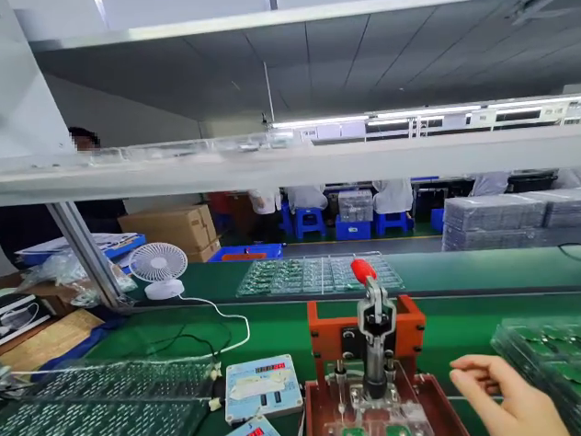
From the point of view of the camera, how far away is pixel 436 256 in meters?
1.154

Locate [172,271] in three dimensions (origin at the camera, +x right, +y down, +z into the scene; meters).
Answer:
(-0.376, 0.232, 0.918)

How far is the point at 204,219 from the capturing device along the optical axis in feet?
8.048

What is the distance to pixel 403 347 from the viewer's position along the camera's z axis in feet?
0.950

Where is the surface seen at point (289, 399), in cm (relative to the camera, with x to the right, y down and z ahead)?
(-0.2, 37.6, 40.1)

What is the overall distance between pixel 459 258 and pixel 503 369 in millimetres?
1005

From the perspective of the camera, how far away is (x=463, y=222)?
6.992 ft

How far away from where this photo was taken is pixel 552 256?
1.068m

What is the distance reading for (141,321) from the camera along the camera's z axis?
0.868m

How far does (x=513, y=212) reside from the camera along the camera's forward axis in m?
2.088

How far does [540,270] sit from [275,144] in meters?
1.258

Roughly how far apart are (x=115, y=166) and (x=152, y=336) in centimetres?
66.9

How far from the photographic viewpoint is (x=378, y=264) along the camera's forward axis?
3.212 feet

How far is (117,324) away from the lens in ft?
2.752

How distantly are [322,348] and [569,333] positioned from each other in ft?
1.675

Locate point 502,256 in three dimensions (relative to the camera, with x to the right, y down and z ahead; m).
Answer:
(0.842, 0.205, 1.089)
